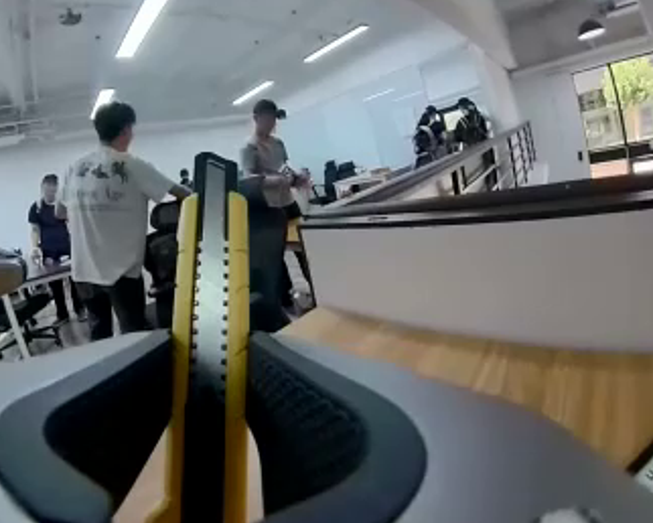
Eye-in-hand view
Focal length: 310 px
When you look at this picture and think about how far things are from the camera, which would you say is nearer, point (374, 197) or point (410, 151)?
Point (374, 197) sits closer.
Estimate depth: point (63, 23). Measure in meters.
Looks like 1.35 meters.
Need to know the nearer one: point (71, 35) or point (278, 43).
Point (71, 35) sits closer.
From this vantage point, how far off is point (25, 161)? Measure in meters.
3.45 meters or so.
Estimate the distance from the camera to point (394, 9). Measure in meters.
Looks like 4.25 meters.
Estimate the true distance between point (278, 43) and point (410, 151). Measure in meters.
roughly 3.08 meters
How far is point (394, 9) from point (25, 161)? Measure in meters.
About 7.07 meters apart.
